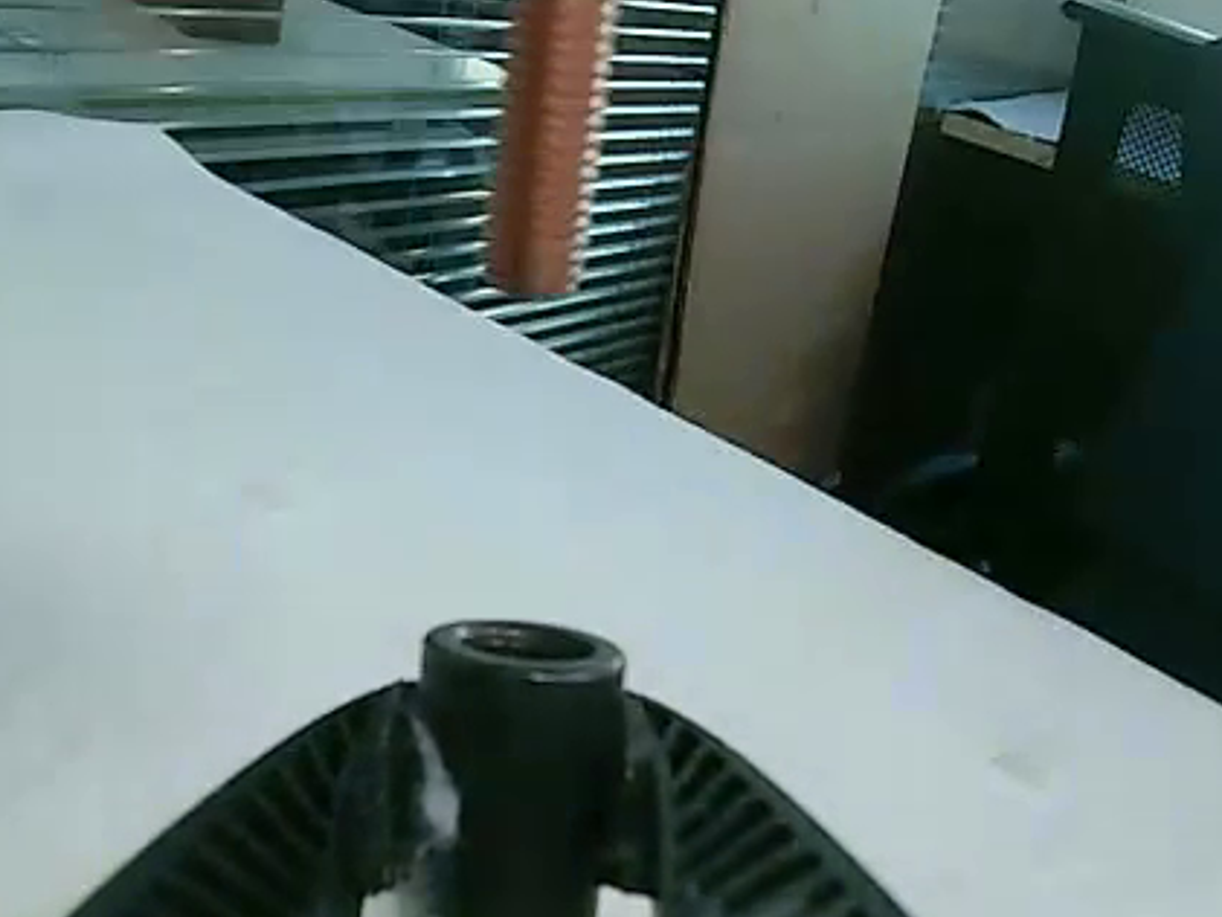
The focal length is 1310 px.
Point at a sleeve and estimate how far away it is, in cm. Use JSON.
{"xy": [512, 848], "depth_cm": 12.0}
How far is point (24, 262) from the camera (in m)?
0.53
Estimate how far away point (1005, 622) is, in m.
0.45
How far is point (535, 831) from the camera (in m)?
0.12
